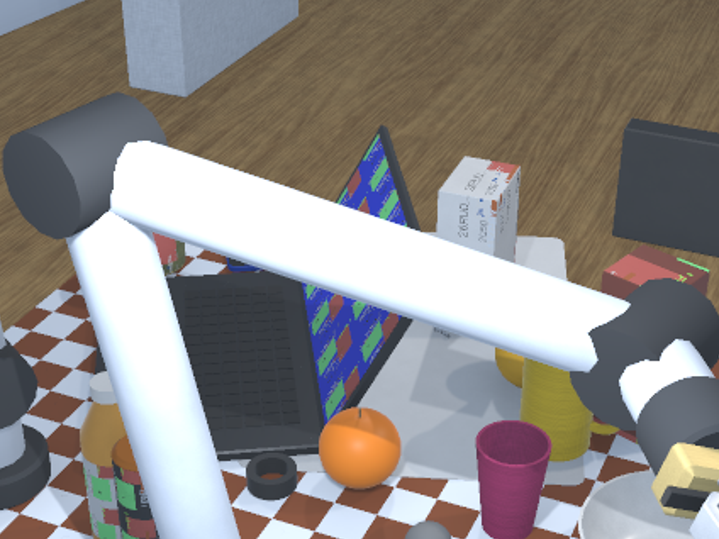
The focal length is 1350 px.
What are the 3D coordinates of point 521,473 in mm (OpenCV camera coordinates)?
(139, 175, 1148)

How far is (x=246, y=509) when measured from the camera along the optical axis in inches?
48.78

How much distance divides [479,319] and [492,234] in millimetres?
592

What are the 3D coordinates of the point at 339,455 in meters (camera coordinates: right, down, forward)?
(-0.018, 0.169, 1.225)

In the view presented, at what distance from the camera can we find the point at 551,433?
4.200 ft

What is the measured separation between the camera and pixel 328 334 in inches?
55.22

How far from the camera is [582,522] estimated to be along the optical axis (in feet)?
3.79

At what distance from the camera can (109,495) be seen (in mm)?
1151

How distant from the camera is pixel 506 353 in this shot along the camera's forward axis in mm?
1368

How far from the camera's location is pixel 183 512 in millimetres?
922

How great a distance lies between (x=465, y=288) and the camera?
2.717 ft

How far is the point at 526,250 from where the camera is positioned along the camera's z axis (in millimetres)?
1652

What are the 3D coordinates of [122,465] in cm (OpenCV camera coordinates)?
(-19.1, 15.8, 108.7)
